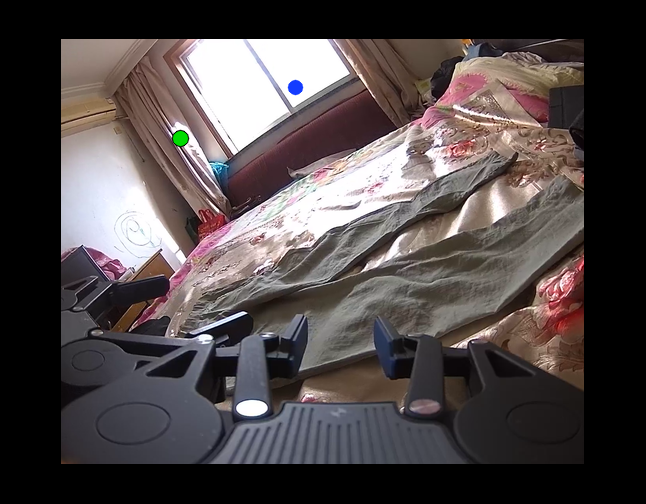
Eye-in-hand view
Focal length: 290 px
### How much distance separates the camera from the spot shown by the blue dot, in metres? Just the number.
2.45

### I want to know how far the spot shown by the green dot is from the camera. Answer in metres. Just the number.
2.52

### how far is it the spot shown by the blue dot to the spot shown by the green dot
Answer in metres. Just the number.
1.23

